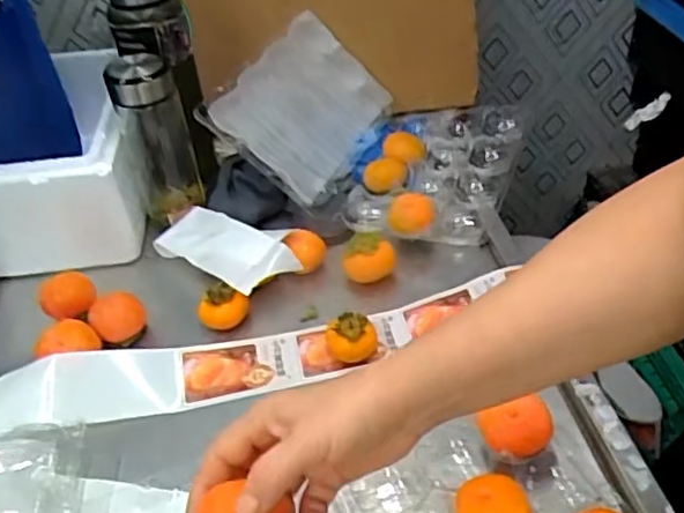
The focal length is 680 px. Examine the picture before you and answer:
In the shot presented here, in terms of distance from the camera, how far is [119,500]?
1.644ft

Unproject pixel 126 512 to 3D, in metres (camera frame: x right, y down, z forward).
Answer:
(-0.156, 0.185, 0.498)

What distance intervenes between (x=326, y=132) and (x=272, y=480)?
20.68 inches

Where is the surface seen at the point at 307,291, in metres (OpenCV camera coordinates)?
(-0.034, 0.035, 0.675)

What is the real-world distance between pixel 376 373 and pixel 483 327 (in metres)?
0.06

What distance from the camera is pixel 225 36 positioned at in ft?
2.91

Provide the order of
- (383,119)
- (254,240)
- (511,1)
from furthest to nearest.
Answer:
(511,1)
(383,119)
(254,240)

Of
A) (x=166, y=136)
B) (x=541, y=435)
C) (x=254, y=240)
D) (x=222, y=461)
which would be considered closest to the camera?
(x=222, y=461)

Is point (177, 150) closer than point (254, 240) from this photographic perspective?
No

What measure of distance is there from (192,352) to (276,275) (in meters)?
0.11

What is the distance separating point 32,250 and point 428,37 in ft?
1.80

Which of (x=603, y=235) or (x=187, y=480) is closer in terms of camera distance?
(x=603, y=235)

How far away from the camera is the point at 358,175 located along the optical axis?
785 millimetres

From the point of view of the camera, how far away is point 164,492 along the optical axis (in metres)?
0.51

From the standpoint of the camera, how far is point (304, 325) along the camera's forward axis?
2.108 feet

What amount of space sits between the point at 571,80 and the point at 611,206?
2.473 feet

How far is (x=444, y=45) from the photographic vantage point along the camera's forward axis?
35.75 inches

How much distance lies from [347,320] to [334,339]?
0.02m

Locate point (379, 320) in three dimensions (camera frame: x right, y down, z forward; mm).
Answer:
(35, 60, 637)

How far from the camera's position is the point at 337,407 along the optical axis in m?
0.36

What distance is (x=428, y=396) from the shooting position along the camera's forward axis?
1.219ft

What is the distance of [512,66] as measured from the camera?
3.358ft

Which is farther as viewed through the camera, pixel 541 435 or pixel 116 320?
pixel 116 320
